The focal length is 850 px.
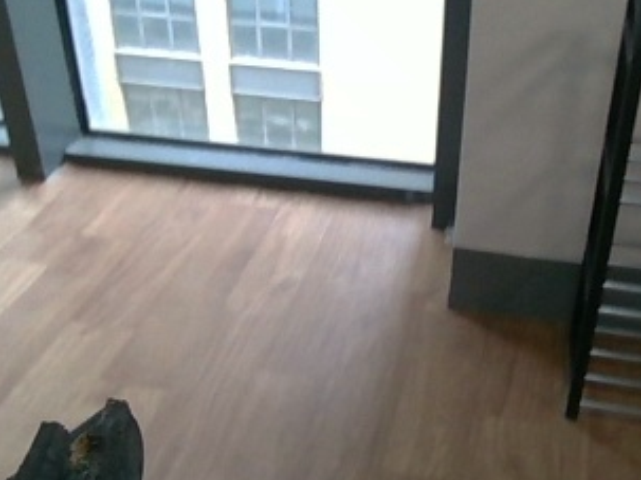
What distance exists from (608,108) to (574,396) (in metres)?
0.35

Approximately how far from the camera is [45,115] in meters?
1.58

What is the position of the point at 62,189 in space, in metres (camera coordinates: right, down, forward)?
(-0.460, -0.091, 1.567)

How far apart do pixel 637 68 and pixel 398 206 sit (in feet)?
2.20

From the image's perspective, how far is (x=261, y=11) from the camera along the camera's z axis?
1561mm

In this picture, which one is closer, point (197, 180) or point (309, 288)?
point (309, 288)

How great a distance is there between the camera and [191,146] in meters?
1.66

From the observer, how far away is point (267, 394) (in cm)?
106.6

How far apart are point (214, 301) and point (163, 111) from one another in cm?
58.9

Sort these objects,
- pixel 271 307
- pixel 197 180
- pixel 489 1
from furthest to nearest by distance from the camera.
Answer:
pixel 197 180 > pixel 271 307 > pixel 489 1

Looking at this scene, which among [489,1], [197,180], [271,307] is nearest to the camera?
[489,1]

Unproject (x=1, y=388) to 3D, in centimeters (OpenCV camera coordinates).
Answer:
(-40.7, 19.0, 111.9)

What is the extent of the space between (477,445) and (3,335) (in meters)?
0.67

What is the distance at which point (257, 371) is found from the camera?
3.635 feet

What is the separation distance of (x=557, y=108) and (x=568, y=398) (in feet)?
1.16

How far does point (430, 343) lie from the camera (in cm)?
113.4

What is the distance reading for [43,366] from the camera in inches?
45.07

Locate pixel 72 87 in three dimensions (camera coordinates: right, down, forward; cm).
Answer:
(-45.8, -28.4, 162.6)

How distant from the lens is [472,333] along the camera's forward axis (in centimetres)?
114.7

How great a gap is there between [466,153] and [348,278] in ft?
0.97

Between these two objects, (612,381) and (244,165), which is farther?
(244,165)

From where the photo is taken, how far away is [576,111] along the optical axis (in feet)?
3.34
